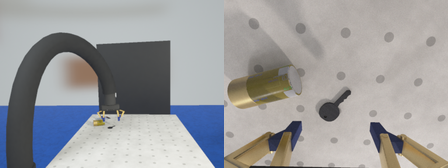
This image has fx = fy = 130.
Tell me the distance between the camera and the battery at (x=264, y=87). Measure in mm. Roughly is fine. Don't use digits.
one hundred seventeen millimetres
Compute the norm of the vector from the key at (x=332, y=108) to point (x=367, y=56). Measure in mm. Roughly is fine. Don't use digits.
seventy-five millimetres
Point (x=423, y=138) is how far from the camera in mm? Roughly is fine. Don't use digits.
one hundred eighty-one millimetres
